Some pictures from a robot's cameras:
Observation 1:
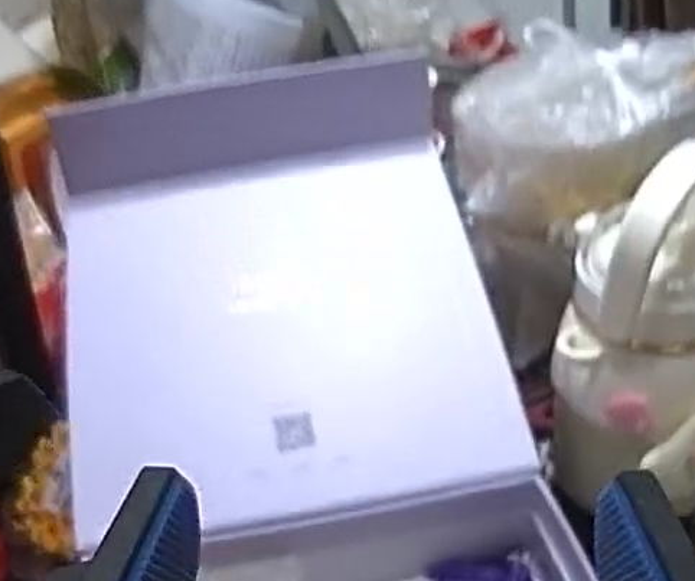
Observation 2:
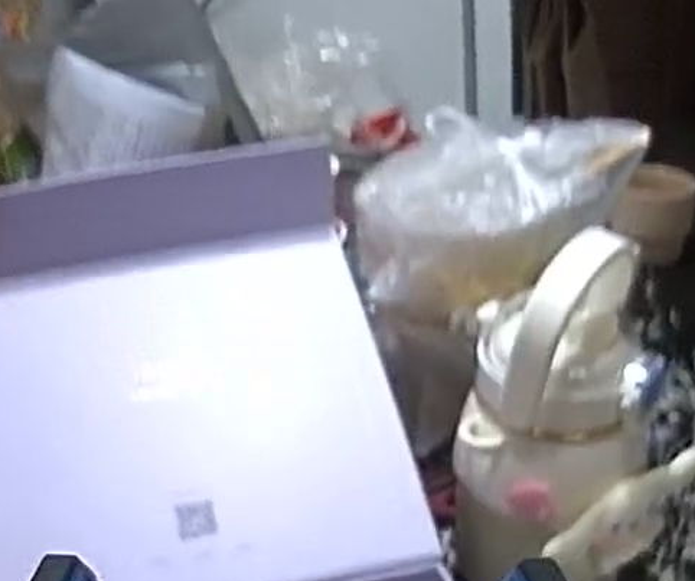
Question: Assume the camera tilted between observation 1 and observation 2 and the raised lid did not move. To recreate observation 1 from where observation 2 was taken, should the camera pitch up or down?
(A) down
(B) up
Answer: A

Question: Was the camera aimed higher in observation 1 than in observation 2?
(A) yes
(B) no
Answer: B

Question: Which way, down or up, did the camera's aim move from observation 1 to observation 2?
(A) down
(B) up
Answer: B

